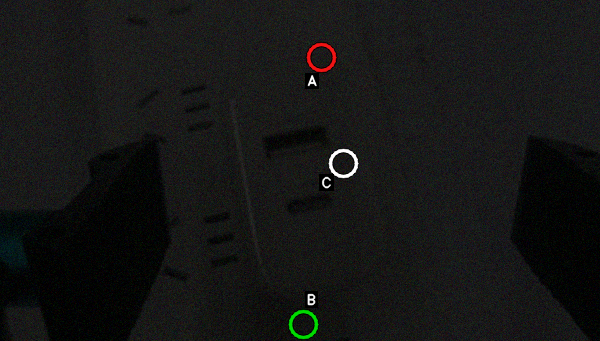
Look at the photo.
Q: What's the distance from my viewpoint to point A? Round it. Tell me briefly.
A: Depth: 16 centimeters.
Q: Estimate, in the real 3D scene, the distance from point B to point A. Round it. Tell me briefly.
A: 8 centimeters or so.
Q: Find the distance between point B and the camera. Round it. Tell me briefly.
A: It's about 13 centimeters away.
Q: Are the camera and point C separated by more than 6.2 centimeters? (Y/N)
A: Y
